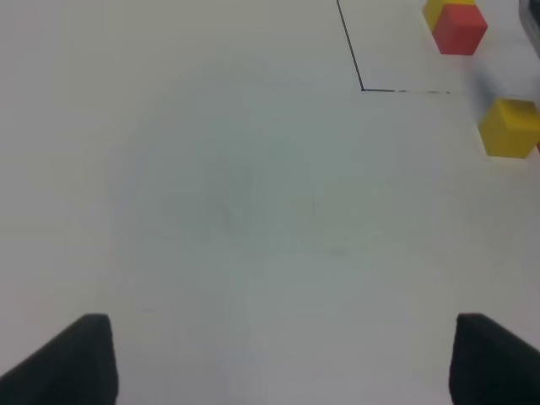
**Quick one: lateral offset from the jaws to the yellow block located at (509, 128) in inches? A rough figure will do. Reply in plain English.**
Roughly 9 inches right for the yellow block located at (509, 128).

